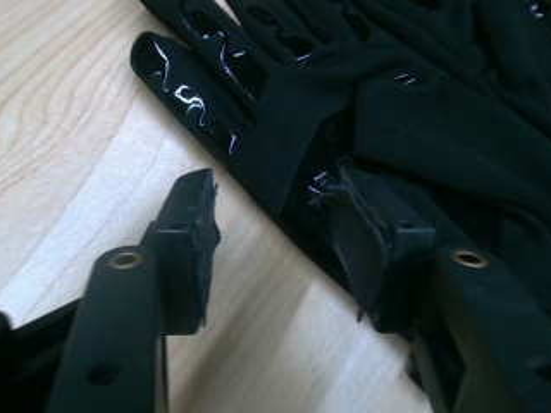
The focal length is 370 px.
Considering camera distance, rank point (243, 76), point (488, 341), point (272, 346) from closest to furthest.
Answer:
point (488, 341)
point (272, 346)
point (243, 76)

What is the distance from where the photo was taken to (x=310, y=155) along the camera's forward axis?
11.8cm

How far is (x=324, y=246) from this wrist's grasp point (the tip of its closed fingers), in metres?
0.014

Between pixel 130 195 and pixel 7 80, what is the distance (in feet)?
0.207

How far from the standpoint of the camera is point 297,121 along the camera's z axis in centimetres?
12.3

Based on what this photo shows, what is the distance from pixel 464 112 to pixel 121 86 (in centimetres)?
12.3

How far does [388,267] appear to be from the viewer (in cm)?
7.6

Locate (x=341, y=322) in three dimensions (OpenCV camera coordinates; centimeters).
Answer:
(2.0, 3.5, 11.5)

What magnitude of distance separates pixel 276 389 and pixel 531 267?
8.3 cm

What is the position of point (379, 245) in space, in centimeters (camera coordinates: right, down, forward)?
(2.1, 0.8, 7.8)

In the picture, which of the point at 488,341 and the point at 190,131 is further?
the point at 190,131

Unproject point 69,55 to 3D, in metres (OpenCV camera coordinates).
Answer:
(-0.077, -0.056, 0.132)

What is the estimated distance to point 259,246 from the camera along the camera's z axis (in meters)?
0.118

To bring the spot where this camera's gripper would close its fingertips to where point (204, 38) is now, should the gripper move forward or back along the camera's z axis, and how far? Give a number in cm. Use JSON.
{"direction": "forward", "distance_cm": 2.0}

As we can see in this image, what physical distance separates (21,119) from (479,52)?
180 mm

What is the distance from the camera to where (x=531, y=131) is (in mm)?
133

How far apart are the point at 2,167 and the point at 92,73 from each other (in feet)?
0.151

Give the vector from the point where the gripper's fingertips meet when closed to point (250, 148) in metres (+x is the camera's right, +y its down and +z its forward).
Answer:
(-0.010, -0.024, 0.004)

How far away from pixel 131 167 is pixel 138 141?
0.034 ft

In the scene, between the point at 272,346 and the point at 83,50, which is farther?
the point at 83,50

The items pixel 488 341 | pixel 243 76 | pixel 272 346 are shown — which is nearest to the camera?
pixel 488 341

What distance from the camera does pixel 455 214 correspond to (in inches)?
4.73

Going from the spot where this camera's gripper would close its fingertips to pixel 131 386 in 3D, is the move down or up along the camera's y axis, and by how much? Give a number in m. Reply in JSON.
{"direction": "down", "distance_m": 0.016}

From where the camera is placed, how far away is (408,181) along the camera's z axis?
0.122 meters

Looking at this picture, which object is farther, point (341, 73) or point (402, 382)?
point (341, 73)

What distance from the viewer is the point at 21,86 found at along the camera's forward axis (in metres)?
0.123

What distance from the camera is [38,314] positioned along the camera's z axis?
9.8 cm
